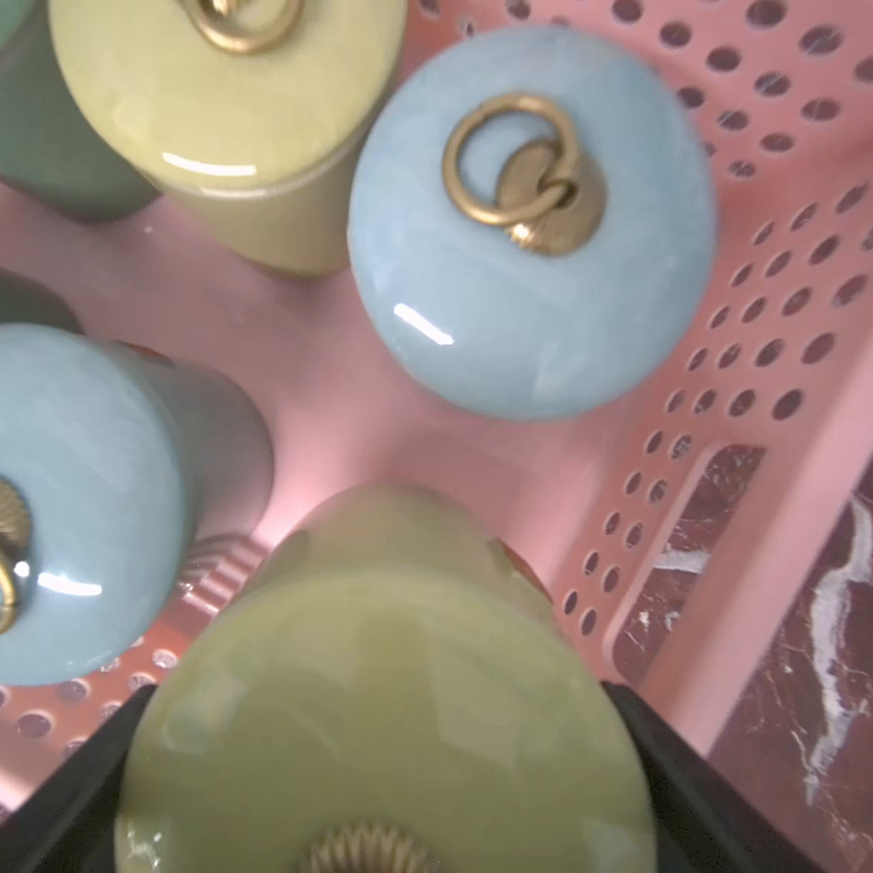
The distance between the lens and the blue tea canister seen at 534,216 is 3.7 in.
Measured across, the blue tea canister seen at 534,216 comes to 3.0 in.
